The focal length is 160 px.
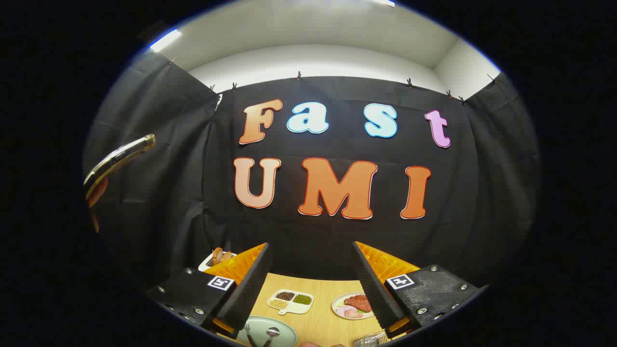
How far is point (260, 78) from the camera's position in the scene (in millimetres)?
944

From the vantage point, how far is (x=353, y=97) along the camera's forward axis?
30.97 inches

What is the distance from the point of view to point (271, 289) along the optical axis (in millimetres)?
521

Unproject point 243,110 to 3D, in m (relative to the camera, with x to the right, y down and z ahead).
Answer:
(-0.473, -0.538, 0.903)

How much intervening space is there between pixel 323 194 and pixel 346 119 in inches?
18.56

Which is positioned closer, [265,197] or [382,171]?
[382,171]

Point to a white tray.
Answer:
(290,301)

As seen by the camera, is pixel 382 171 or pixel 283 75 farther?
pixel 283 75

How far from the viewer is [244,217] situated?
835mm

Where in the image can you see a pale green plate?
[284,332]

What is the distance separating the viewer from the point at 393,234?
0.677 m

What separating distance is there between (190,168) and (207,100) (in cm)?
61.0

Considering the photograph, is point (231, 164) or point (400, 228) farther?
point (231, 164)

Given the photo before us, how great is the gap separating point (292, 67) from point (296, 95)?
1.318 ft

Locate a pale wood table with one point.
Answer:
(320, 327)

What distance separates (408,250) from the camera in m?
0.654

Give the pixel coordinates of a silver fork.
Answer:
[248,336]

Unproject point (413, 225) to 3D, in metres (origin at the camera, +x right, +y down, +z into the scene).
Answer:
(0.515, 0.271, 0.660)

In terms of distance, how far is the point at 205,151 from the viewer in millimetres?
875

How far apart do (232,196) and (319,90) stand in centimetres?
91.6

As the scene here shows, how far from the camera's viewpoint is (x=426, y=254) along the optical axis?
62.9 centimetres
